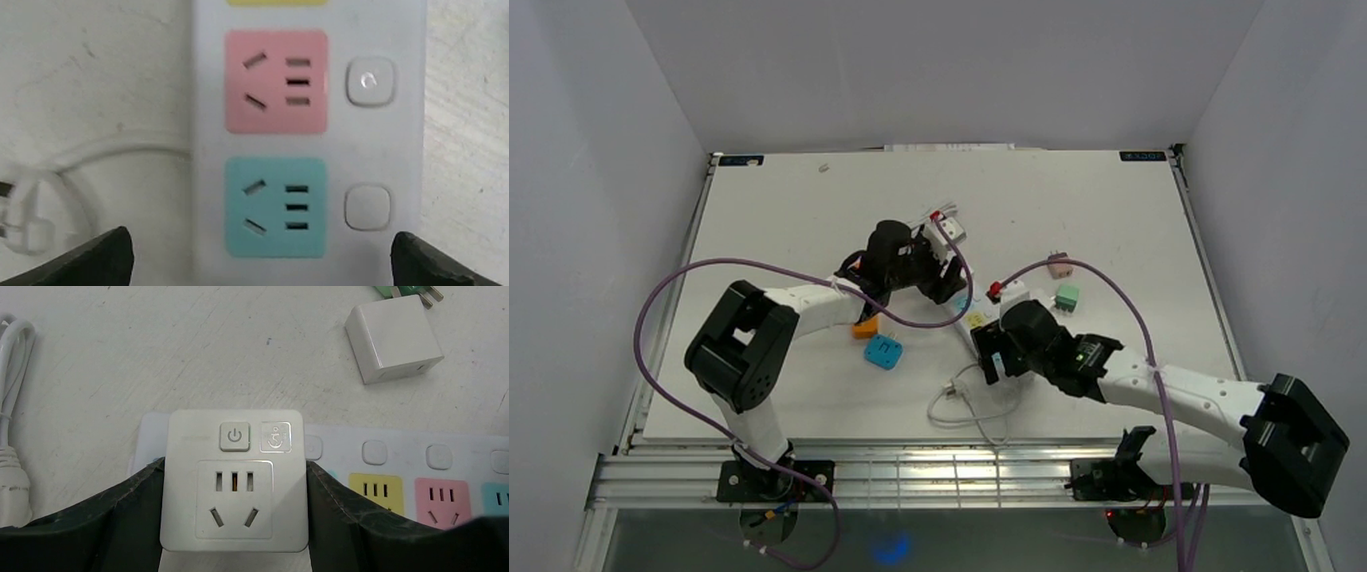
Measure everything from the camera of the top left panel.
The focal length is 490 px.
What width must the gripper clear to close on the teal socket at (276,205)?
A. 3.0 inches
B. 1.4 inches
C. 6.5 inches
B
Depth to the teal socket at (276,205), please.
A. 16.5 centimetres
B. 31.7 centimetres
A
